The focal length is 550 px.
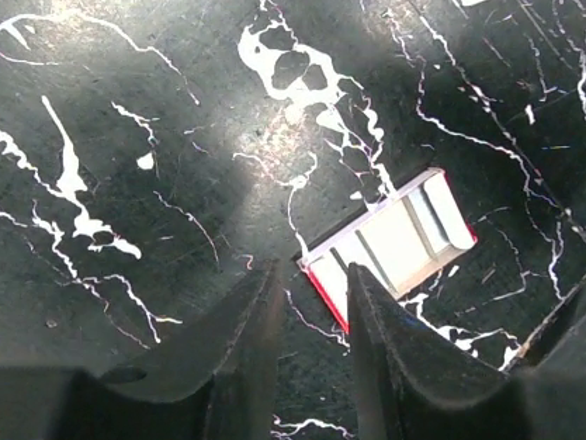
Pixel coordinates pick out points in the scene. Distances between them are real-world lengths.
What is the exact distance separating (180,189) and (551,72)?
16.7 cm

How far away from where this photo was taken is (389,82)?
0.216m

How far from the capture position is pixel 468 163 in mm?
236

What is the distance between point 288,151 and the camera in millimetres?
213

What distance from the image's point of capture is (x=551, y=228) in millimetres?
258

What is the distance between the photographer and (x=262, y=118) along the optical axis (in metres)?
0.207

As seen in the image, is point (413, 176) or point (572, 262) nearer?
point (413, 176)

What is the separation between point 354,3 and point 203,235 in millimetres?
105

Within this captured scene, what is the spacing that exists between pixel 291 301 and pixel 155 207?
6.8 cm

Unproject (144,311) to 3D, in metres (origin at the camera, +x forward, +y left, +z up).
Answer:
(0.215, 0.057, -0.035)

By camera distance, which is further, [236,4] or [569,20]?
[569,20]

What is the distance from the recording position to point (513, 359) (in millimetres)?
274

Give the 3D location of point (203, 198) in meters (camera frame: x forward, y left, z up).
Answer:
(0.209, 0.034, 0.008)

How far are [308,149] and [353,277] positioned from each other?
0.311 ft

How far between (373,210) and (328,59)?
0.210ft

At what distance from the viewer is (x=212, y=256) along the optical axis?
0.710 feet

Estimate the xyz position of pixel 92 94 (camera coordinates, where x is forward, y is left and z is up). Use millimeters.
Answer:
(189, 68, 43)

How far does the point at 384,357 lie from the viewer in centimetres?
8.4

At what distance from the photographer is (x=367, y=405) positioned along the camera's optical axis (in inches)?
4.09

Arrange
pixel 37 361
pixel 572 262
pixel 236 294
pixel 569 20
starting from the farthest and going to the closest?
1. pixel 572 262
2. pixel 569 20
3. pixel 37 361
4. pixel 236 294

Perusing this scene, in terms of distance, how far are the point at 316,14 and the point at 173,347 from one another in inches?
5.94

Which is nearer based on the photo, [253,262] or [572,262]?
[253,262]

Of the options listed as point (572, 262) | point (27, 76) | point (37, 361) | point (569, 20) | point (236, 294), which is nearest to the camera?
point (236, 294)
